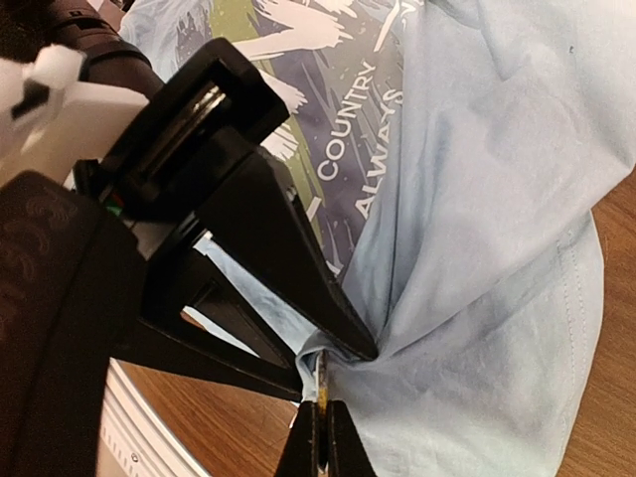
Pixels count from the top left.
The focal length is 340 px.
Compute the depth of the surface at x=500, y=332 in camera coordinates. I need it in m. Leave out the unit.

0.128

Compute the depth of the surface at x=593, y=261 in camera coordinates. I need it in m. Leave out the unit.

0.112

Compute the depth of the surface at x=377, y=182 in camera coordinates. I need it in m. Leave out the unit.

0.163

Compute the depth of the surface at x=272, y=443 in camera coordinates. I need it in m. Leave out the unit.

0.184

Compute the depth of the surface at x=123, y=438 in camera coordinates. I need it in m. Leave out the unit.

0.262

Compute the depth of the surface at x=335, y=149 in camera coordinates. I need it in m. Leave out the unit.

0.176

